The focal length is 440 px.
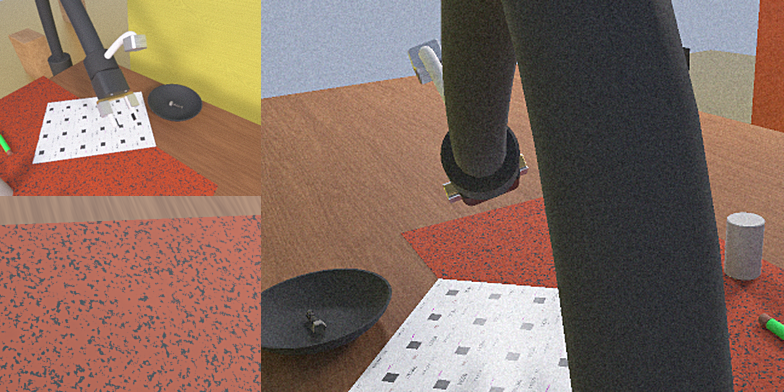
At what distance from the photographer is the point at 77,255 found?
319 mm

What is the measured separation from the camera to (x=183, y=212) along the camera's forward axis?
384mm

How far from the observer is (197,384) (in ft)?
0.972

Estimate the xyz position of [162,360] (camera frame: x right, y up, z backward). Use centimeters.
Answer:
(2.1, -4.5, -29.7)

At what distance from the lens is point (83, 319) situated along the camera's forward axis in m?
0.292

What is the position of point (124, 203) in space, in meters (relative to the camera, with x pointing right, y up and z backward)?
(-0.005, 0.076, -0.366)

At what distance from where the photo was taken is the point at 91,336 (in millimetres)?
287

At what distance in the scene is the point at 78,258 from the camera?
318mm

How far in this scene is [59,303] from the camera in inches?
11.50

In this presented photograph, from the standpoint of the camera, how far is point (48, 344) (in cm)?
27.3

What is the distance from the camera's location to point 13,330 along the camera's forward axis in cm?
27.0
